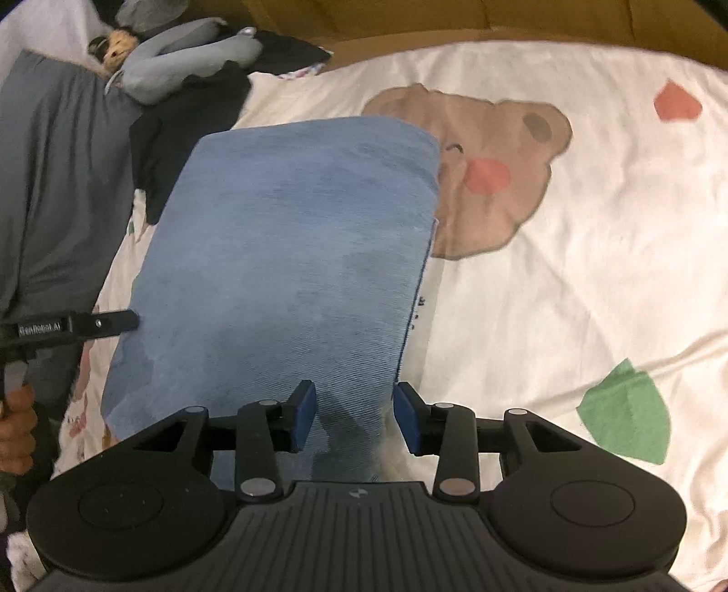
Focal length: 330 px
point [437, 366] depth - 20.0 centimeters.
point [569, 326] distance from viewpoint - 17.2 centimeters.
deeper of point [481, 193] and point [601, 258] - Point [481, 193].
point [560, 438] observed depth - 7.0 centimeters.
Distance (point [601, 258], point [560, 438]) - 15.9 centimeters.
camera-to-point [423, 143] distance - 22.2 centimeters.
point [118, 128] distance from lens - 42.2 centimeters.
